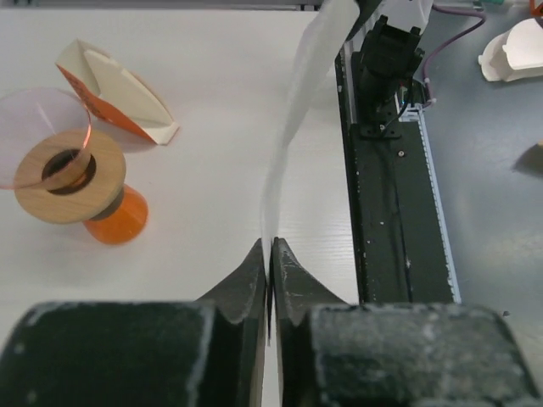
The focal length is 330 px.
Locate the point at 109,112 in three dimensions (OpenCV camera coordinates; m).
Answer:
(-0.257, -0.146, 0.512)

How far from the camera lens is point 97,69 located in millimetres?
507

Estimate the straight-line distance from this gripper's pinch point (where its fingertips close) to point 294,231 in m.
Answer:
0.349

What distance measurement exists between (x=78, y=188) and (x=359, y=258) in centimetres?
37.7

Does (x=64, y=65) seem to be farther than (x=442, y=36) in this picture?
No

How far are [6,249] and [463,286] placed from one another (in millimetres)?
660

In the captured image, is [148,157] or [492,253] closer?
[492,253]

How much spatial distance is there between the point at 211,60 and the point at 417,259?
0.509 meters

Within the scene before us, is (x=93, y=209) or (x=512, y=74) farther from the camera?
(x=512, y=74)

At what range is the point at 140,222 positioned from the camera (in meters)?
0.485

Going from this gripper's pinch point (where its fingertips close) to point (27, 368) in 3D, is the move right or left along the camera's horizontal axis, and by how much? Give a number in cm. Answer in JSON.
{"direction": "left", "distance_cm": 2.1}

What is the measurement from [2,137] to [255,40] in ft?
1.565

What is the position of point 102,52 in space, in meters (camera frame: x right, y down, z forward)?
(-0.255, -0.226, 0.485)

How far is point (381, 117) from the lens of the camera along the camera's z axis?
0.568 m

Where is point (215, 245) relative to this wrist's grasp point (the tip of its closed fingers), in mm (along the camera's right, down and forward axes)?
(-84, 40, 336)

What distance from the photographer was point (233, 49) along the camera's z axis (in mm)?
647

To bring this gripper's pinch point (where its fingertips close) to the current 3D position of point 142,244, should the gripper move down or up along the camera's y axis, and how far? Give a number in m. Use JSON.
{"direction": "down", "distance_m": 0.039}

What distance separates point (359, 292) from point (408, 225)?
128 mm

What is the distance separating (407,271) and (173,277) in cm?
33.2

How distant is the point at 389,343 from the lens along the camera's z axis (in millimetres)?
32

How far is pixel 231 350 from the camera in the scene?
0.048 metres

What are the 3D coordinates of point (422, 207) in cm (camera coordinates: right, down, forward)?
(22.9, 0.2, 51.0)

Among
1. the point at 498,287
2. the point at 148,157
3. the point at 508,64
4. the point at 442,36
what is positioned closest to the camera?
the point at 498,287

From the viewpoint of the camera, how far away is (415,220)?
501 millimetres

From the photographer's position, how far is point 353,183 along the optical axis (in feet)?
1.760

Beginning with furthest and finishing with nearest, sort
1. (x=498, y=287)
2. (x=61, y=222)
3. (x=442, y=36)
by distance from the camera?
(x=442, y=36), (x=498, y=287), (x=61, y=222)

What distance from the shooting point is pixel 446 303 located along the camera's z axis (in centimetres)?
45.2
